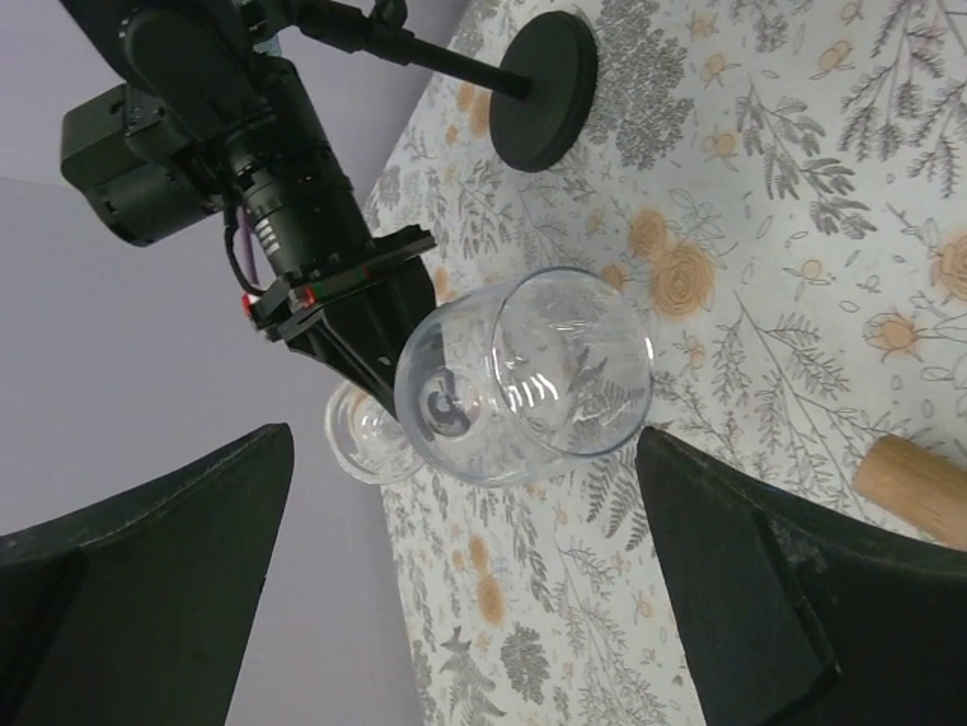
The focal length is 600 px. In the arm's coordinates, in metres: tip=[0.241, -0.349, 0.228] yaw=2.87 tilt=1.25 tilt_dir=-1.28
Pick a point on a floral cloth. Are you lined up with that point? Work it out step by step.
Floral cloth: pixel (760, 185)
Going straight down, the gripper lands at: (870, 425)
Gap right in the picture ≈ -0.048 m
Gap up in the picture ≈ 0.124 m
Picture right, in the arm's axes = (cos(yaw), sin(yaw)) = (cos(2.87), sin(2.87)) = (-0.963, 0.268)
Picture up, in the arm's axes = (-sin(yaw), cos(yaw)) = (-0.268, -0.963)
Move = gap right · picture right + gap up · picture up = -0.048 · (-0.963, 0.268) + 0.124 · (-0.268, -0.963) = (0.013, -0.132) m
Goal = tip + move = (0.241, -0.349) + (0.013, -0.132) = (0.254, -0.481) m
Length of the move = √(0.013² + (-0.132)²) = 0.133 m
Lined up (within 0.02 m)? 0.133 ≥ 0.02, so no
